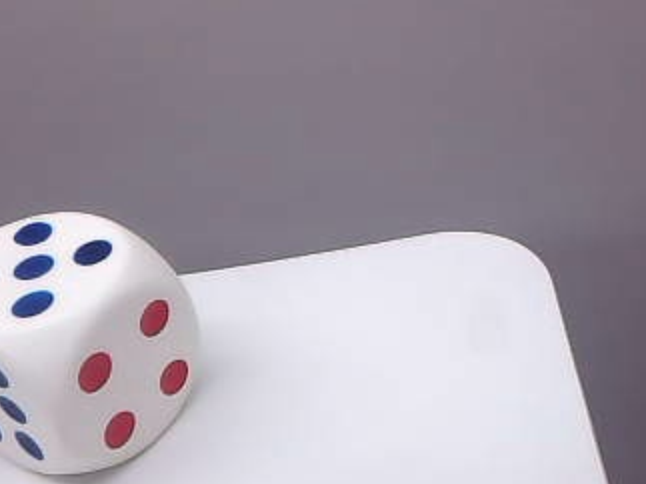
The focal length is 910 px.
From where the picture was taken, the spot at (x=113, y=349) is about 0.359 m away.
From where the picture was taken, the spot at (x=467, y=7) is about 0.723 m away.
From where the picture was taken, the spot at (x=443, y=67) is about 0.753 m away.
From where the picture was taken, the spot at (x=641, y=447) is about 1.028 m away.
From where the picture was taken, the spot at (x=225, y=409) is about 0.404 m away.
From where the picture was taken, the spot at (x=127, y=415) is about 0.376 m away.
